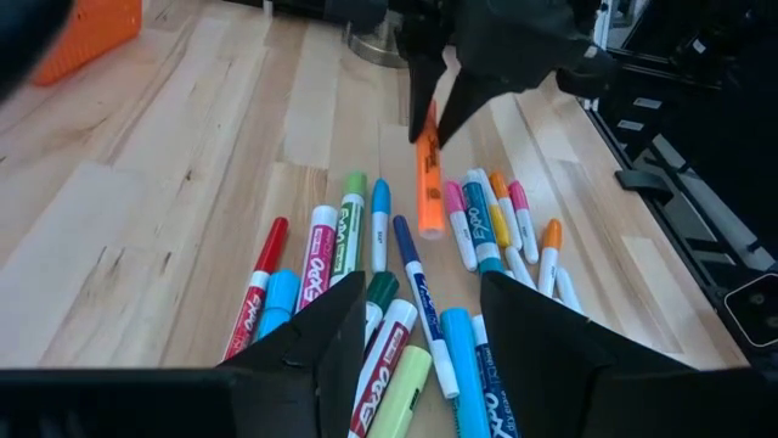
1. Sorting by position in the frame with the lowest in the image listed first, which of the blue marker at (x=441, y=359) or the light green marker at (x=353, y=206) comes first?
The blue marker
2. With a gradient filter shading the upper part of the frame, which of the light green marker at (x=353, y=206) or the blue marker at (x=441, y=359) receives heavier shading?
The light green marker
